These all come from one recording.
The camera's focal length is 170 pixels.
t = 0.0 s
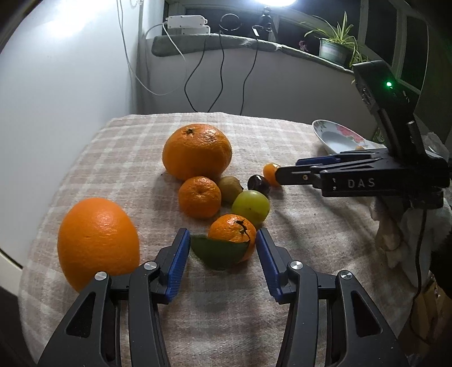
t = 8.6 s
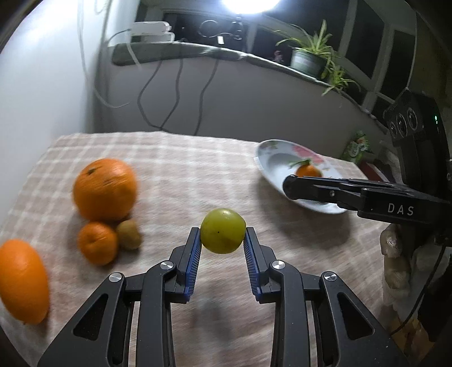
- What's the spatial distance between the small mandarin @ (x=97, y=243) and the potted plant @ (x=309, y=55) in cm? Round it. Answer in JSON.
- {"answer_cm": 81}
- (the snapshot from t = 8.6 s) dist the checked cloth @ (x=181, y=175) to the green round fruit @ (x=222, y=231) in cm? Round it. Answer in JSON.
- {"answer_cm": 14}
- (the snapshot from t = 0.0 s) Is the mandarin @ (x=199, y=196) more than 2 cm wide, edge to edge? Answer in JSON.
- {"answer": true}
